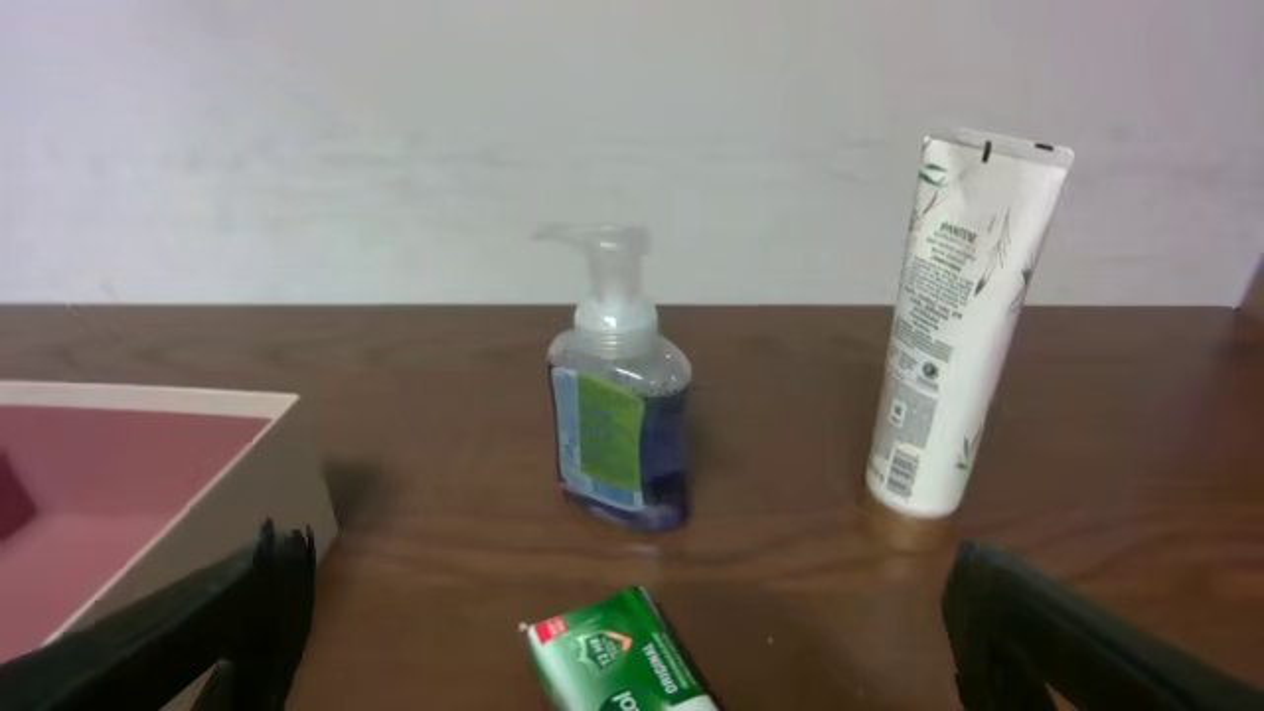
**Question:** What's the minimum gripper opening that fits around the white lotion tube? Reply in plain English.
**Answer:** 50 mm or so.

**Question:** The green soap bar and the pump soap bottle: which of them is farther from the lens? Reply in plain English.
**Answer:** The pump soap bottle is more distant.

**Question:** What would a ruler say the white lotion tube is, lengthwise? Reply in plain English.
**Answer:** It measures roughly 183 mm.

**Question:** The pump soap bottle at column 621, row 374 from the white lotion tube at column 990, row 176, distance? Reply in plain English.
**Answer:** 177 mm or so.

